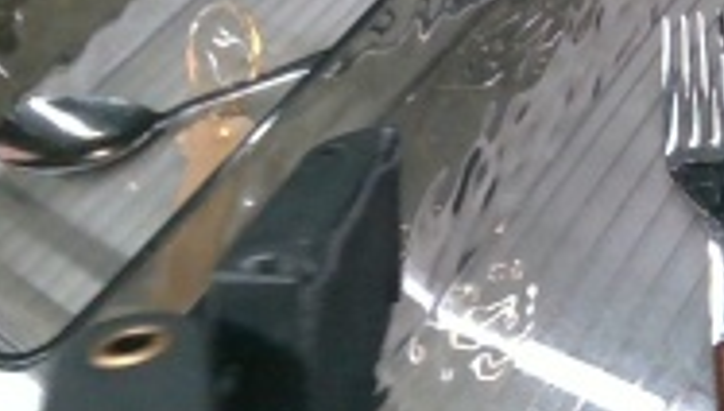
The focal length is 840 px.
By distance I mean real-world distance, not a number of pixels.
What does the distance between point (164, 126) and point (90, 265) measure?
5.5 centimetres

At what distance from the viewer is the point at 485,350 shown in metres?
0.23

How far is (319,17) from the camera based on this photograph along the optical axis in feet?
1.07

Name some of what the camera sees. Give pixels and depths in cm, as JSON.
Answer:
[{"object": "fork", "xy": [714, 168], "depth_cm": 23.2}, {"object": "spoon", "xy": [83, 126], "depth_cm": 30.5}]

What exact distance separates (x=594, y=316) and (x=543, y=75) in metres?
0.07

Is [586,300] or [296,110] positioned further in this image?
[586,300]

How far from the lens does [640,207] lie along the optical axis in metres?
0.23

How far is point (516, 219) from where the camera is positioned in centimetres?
24.4

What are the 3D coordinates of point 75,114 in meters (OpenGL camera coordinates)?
(-0.094, 0.032, -0.307)

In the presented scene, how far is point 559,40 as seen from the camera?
229mm

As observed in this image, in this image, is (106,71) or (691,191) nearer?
(691,191)

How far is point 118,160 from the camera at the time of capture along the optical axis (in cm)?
31.1

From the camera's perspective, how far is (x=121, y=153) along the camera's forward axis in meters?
0.31

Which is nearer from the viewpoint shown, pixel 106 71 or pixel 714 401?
pixel 714 401

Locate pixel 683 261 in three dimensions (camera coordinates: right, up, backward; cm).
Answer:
(8.7, -1.6, -22.1)

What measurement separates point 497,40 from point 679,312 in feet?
0.28

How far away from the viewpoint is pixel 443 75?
191 millimetres

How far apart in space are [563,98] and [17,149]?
18.0cm
